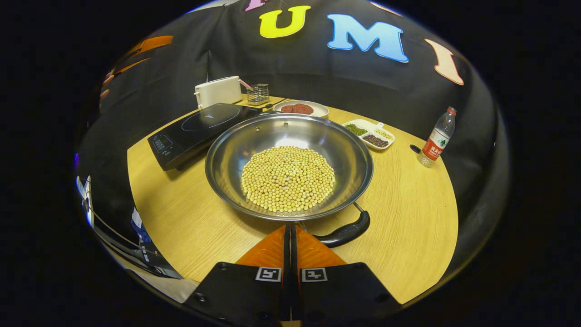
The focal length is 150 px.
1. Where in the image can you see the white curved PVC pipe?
Not in the image
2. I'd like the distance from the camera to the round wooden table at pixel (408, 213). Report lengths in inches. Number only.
7.9
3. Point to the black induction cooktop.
(199, 129)
